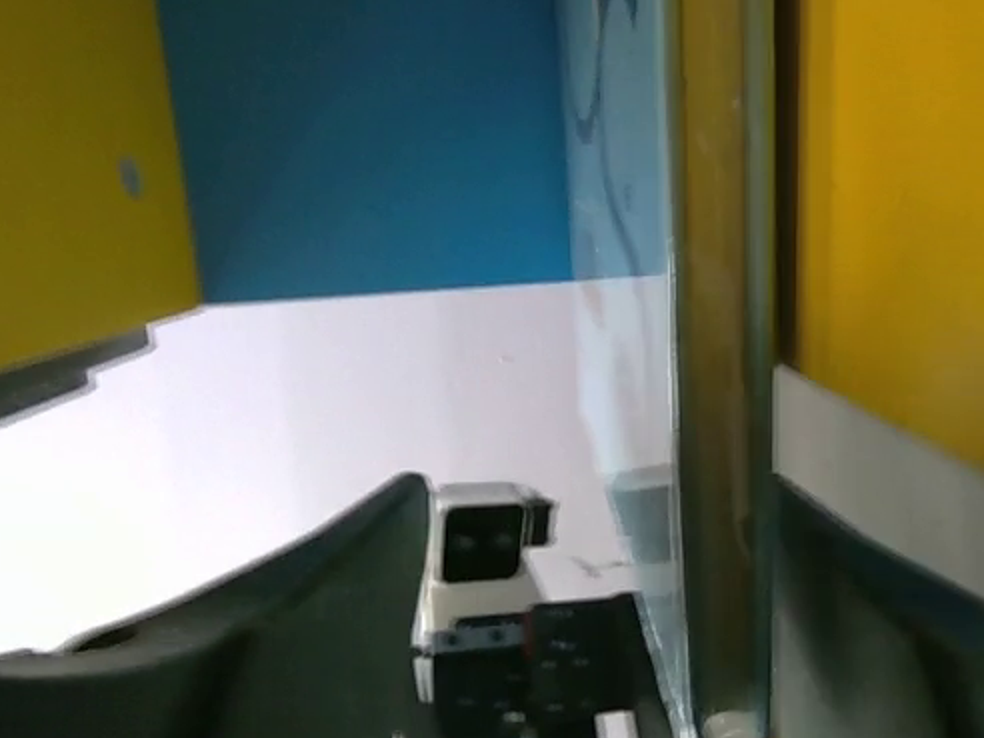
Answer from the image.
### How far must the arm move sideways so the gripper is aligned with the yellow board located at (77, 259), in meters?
left by 0.100 m

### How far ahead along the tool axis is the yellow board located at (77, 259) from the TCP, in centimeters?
3.5 cm

